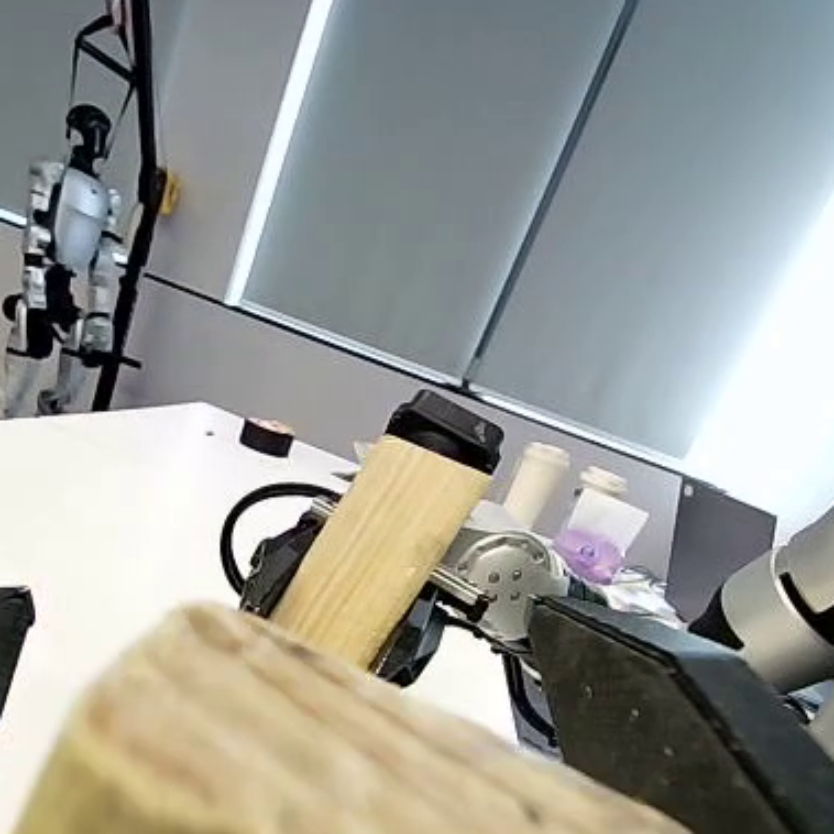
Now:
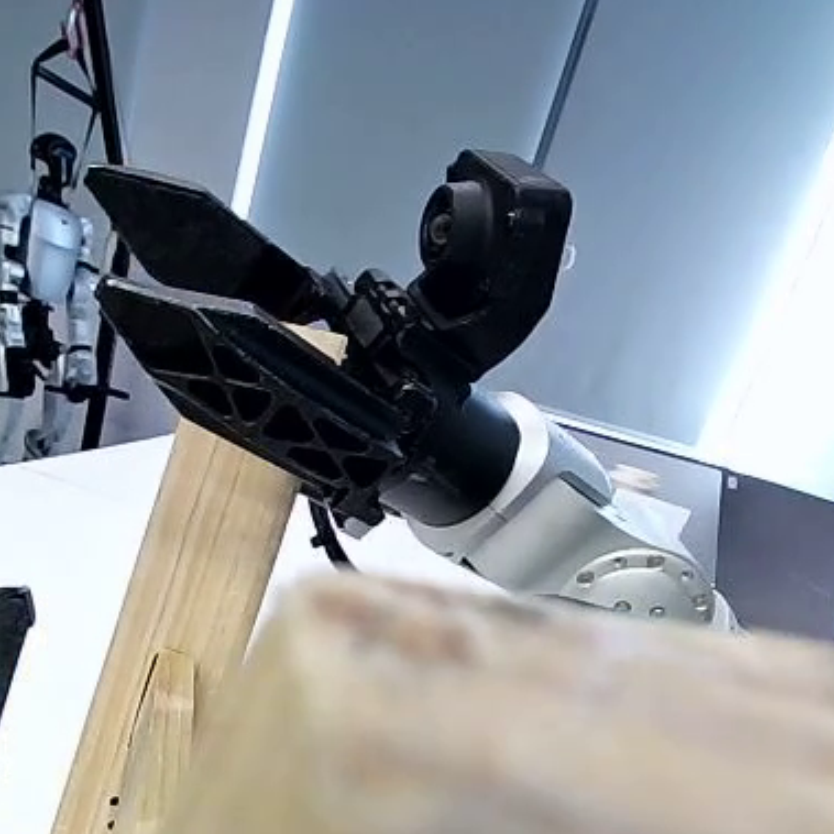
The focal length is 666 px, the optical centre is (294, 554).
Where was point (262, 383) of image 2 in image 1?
moved
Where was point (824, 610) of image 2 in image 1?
hidden
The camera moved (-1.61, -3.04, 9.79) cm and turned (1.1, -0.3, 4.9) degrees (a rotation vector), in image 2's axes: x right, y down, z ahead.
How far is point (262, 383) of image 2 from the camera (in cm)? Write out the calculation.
In image 1: it moved, so can't triangulate
Estimated depth ≈ 16.4 cm
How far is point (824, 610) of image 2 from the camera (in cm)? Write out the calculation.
In image 1: hidden, so can't triangulate
Estimated depth ≈ 91.0 cm
